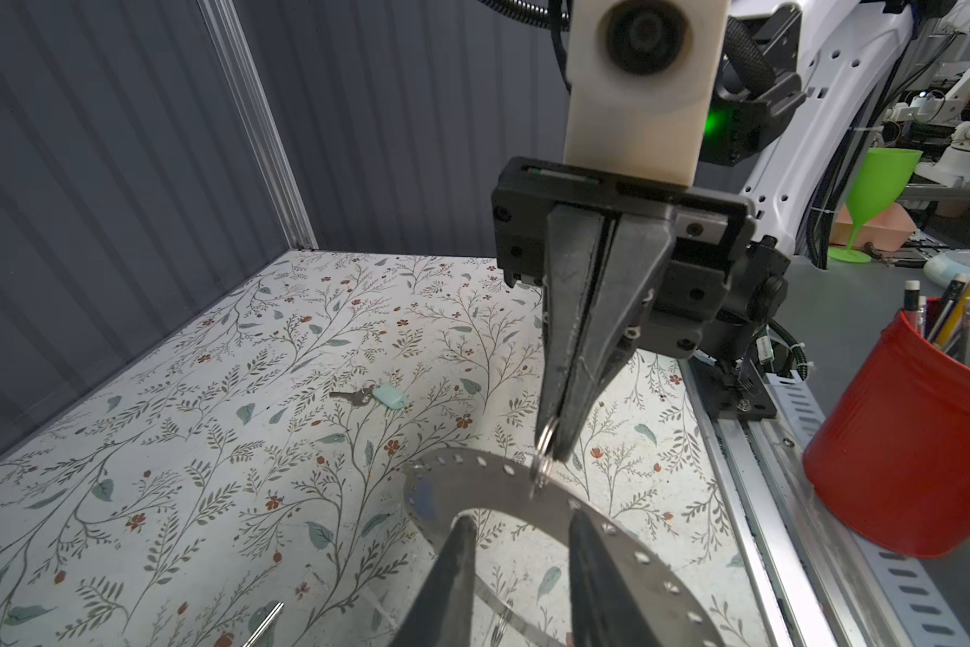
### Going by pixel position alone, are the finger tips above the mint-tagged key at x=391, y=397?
No.

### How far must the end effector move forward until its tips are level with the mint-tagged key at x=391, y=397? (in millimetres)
Around 285 millimetres forward.

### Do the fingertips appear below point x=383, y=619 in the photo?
No.

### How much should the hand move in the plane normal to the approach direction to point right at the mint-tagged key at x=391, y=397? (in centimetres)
It's 14.5 centimetres left and 17.3 centimetres down.

